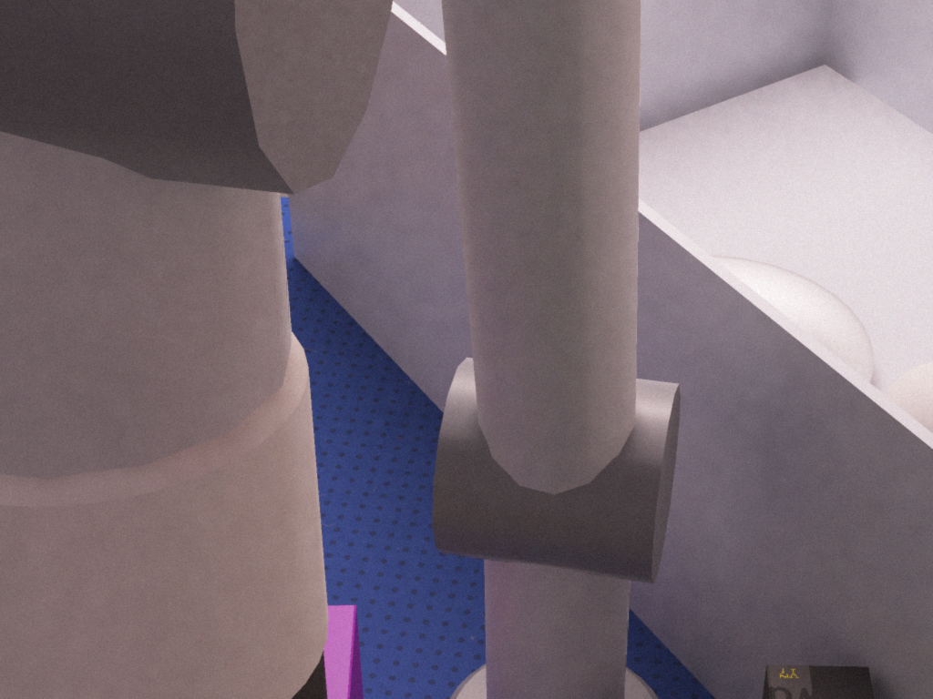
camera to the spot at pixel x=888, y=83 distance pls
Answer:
Roughly 121.8 cm from the viewpoint.
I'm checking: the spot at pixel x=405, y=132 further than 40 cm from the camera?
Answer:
Yes
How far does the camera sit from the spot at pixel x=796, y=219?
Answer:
It's 112.9 cm away.
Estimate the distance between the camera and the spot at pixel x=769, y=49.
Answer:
I'd estimate 123.1 cm.
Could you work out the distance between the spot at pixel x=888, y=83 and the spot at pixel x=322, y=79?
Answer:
~104.2 cm
